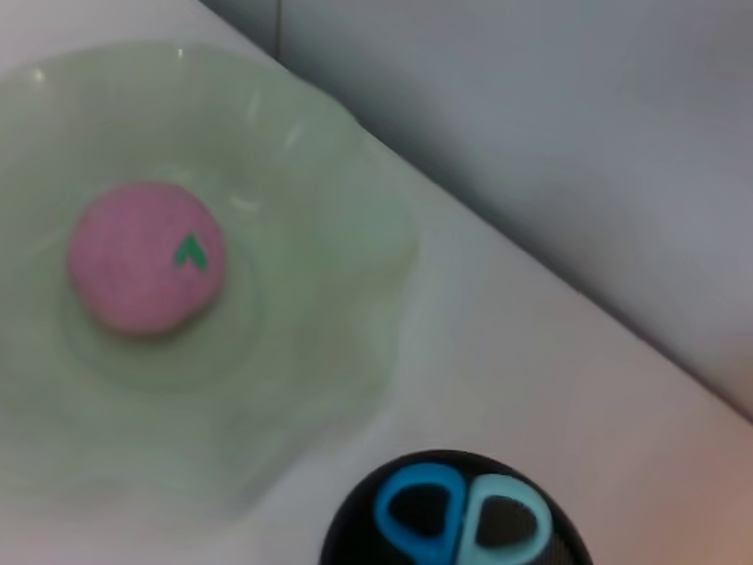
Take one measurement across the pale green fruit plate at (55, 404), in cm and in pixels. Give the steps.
Real span ≈ 19.8 cm
Edge pixels: (131, 484), (156, 44)
Span in the image = √((156 − 131)² + (484 − 44)²) = 441 px
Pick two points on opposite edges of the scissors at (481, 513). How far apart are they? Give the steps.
Real span ≈ 5.2 cm
Edge pixels: (375, 513), (550, 513)
Span in the image = 550 − 375 = 175 px
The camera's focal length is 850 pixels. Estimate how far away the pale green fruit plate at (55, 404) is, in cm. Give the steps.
Depth = focal length × real span / span in the image = 850 × 19.8 / 441 = 38.2 cm
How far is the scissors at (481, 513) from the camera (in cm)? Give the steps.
Depth = focal length × real span / span in the image = 850 × 5.2 / 175 = 25.3 cm
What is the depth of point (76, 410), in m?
0.367
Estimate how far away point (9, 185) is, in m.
0.387
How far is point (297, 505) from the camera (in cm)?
35.4
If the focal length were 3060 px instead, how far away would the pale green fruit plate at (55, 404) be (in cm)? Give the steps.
Depth = focal length × real span / span in the image = 3060 × 19.8 / 441 = 137.4 cm
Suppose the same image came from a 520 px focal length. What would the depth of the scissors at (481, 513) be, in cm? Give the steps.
Depth = focal length × real span / span in the image = 520 × 5.2 / 175 = 15.5 cm
